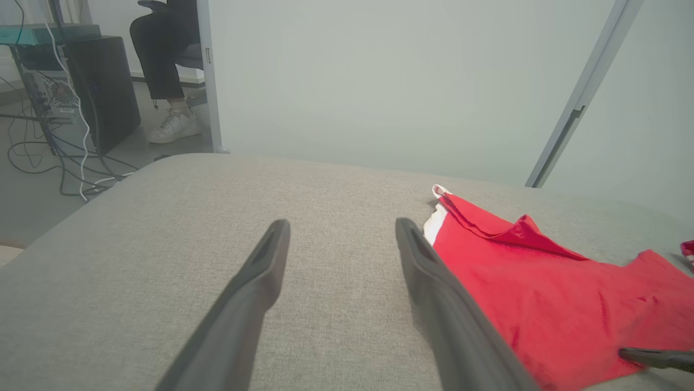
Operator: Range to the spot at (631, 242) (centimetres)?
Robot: Roughly 37.4 cm from the viewpoint.
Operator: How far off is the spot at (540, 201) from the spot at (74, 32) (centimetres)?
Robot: Roughly 161.6 cm.
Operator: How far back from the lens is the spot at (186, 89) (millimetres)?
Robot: Close to 1483 mm.
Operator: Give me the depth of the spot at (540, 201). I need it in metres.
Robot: I'd estimate 0.454 m.
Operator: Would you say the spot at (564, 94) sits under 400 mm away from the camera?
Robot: Nope.
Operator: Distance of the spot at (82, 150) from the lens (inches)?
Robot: 43.4 in.
